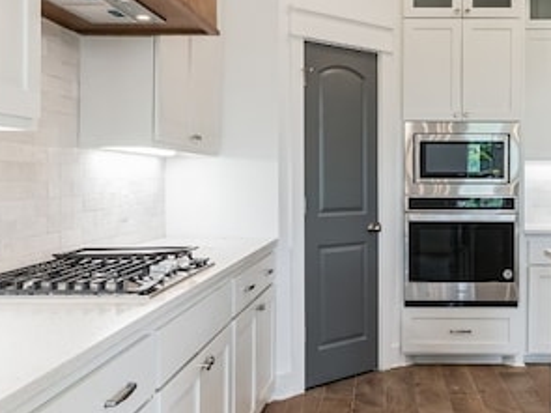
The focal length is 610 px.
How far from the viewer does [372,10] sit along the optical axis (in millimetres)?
3850

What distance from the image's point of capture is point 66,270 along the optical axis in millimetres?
2107

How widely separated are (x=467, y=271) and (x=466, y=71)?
1340 millimetres

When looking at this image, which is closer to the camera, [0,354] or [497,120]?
[0,354]

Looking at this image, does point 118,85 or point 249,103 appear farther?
point 249,103

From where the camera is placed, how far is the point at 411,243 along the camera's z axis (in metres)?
3.99

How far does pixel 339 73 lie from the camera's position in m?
3.79

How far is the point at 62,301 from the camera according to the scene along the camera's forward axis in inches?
69.4

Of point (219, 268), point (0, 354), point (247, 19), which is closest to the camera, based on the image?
point (0, 354)

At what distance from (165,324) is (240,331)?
0.95m

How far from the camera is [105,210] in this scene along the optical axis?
2.93 meters

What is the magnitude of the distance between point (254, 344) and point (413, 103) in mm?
1925

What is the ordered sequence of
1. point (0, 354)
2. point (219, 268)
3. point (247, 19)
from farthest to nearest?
point (247, 19)
point (219, 268)
point (0, 354)

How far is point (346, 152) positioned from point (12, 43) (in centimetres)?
250

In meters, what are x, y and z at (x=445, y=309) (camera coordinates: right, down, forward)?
(1.14, 0.69, 4.00)

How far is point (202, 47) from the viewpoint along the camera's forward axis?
3.14 m

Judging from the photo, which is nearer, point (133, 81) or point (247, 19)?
point (133, 81)

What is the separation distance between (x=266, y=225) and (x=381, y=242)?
0.89 metres

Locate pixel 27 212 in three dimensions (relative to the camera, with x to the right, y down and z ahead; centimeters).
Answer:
(-84, 1, 234)

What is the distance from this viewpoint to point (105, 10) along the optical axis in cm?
221

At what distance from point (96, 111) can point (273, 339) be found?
1.59m

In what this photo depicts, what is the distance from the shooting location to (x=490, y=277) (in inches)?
155

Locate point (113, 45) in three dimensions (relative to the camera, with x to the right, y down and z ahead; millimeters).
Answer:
(-642, -659, 2638)
